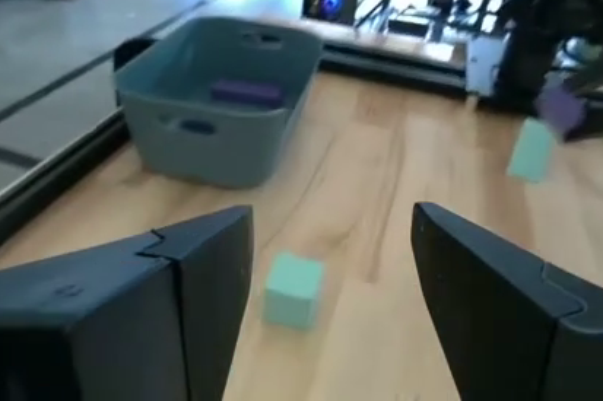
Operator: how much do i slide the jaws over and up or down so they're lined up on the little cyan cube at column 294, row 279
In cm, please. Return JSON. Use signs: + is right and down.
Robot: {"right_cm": -0.7, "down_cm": 11.4}
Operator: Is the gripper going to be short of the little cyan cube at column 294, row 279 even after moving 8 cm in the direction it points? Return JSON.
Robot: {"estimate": true}
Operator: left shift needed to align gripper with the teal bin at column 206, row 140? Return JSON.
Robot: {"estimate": true}
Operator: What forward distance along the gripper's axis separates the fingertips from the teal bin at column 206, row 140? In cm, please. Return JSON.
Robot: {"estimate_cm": 24.1}
